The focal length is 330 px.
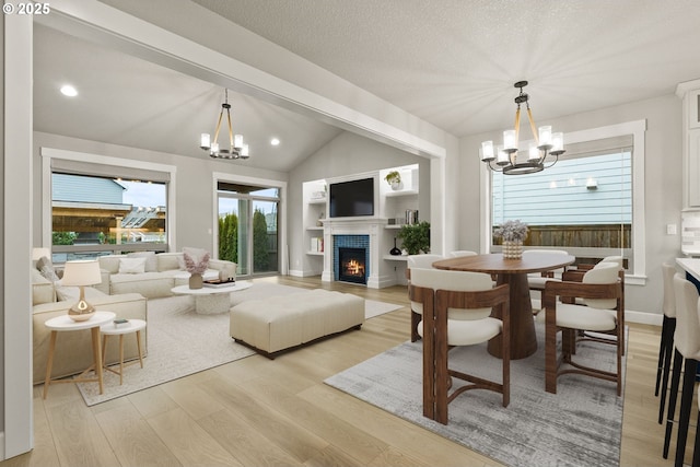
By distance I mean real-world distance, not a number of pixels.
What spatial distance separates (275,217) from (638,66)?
23.4 ft

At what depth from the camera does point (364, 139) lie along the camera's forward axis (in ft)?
22.7

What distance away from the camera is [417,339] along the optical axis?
3264 millimetres

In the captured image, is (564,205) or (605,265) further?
(564,205)

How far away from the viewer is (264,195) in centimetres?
819

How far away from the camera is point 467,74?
11.3 ft

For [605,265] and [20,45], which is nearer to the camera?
[20,45]

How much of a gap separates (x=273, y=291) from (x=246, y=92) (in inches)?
153

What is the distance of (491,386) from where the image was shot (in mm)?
2080

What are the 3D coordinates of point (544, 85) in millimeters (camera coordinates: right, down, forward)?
(2162, -1644, 3676)

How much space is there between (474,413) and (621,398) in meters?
1.03

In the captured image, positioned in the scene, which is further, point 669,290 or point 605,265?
point 605,265

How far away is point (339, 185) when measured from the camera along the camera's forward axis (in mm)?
7359

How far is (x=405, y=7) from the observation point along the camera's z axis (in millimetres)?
2432

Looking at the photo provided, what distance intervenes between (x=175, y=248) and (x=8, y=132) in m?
5.25

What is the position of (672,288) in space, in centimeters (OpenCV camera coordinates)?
(197, 33, 202)

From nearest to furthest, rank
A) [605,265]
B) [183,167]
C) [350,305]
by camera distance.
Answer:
1. [605,265]
2. [350,305]
3. [183,167]

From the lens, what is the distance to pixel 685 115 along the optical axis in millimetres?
3656

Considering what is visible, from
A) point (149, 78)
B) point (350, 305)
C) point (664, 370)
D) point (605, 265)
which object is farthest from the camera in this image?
point (149, 78)

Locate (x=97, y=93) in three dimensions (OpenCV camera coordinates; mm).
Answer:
(-3601, -2000, 4715)

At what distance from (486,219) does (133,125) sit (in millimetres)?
5998

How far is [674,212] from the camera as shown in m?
3.84

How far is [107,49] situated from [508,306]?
202 inches
